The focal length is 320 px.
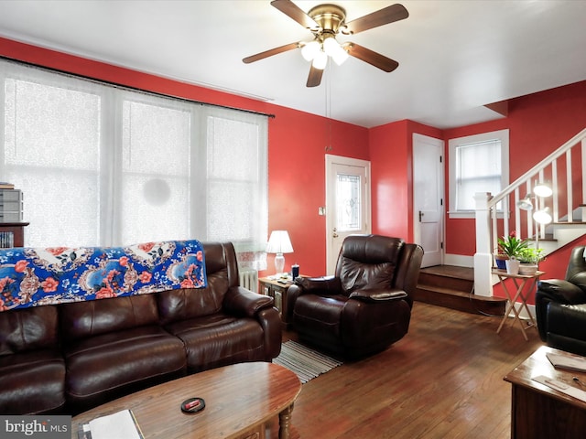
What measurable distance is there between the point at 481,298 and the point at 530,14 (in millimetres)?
3076

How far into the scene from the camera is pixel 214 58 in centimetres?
292

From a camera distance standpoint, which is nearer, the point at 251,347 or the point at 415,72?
the point at 251,347

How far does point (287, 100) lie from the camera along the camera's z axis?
402 cm

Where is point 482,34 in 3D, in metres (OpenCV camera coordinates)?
(1.47, -1.45, 2.52)

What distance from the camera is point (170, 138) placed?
129 inches

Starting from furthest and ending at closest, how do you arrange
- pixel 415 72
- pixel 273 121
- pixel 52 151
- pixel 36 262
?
1. pixel 273 121
2. pixel 415 72
3. pixel 52 151
4. pixel 36 262

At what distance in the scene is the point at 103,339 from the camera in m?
2.12

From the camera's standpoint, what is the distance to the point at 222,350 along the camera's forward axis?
2232 mm

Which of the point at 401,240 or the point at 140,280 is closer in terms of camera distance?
the point at 140,280

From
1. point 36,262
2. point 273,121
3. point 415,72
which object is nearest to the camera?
point 36,262

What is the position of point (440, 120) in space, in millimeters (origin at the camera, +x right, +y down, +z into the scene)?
(2272, -1526, 4973)

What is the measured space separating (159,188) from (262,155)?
4.24ft

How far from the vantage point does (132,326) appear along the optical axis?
7.88 ft

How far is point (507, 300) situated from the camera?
3.93 metres

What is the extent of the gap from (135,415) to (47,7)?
262cm

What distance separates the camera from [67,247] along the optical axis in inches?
98.0

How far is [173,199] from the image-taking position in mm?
3299

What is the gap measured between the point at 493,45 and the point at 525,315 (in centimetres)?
302

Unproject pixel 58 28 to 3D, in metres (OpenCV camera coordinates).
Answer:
(-1.78, -1.44, 2.45)

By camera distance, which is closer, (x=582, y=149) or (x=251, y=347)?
(x=251, y=347)

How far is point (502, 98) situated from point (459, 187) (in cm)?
175

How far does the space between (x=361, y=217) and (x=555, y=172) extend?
2489 mm
